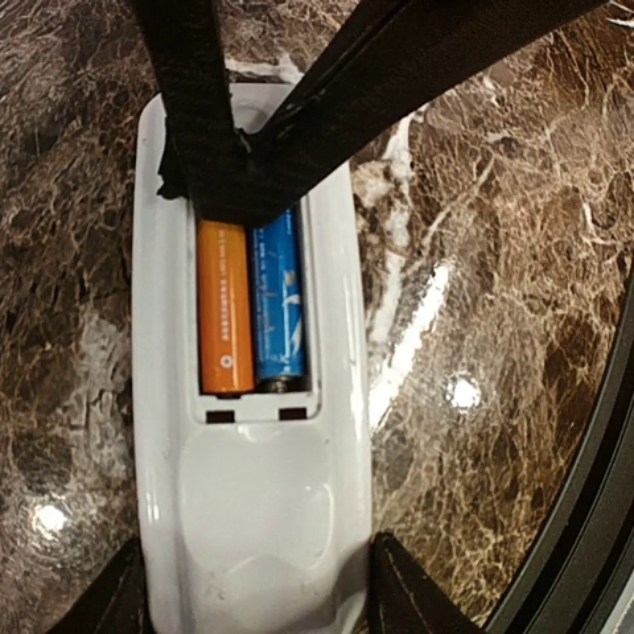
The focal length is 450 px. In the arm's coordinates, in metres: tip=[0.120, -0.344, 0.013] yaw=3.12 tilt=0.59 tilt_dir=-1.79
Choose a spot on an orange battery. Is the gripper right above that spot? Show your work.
Orange battery: pixel (222, 243)
Where the gripper would land: (261, 559)
Offset right in the picture ≈ -0.008 m
Offset up in the picture ≈ 0.068 m
Picture right, in the arm's axes = (cos(yaw), sin(yaw)) = (cos(3.12), sin(3.12)) = (-1.000, 0.022)
Picture up, in the arm's axes = (-sin(yaw), cos(yaw)) = (-0.022, -1.000)
Move = offset right * picture right + offset up * picture up = -0.008 * (-1.000, 0.022) + 0.068 * (-0.022, -1.000) = (0.007, -0.068) m
Goal = tip + move = (0.120, -0.344) + (0.007, -0.068) = (0.127, -0.412) m
Length of the move = sqrt(0.007^2 + (-0.068)^2) = 0.068 m
Lined up (within 0.02 m)? 0.068 >= 0.02, so no
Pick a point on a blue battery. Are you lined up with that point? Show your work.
Blue battery: pixel (275, 250)
Where the gripper would land: (261, 559)
Offset right in the picture ≈ 0.003 m
Offset up in the picture ≈ 0.066 m
Picture right, in the arm's axes = (cos(yaw), sin(yaw)) = (cos(3.12), sin(3.12)) = (-1.000, 0.022)
Picture up, in the arm's axes = (-sin(yaw), cos(yaw)) = (-0.022, -1.000)
Move = offset right * picture right + offset up * picture up = 0.003 * (-1.000, 0.022) + 0.066 * (-0.022, -1.000) = (-0.004, -0.066) m
Goal = tip + move = (0.120, -0.344) + (-0.004, -0.066) = (0.116, -0.410) m
Length of the move = sqrt((-0.004)^2 + (-0.066)^2) = 0.066 m
Lined up (within 0.02 m)? 0.066 >= 0.02, so no
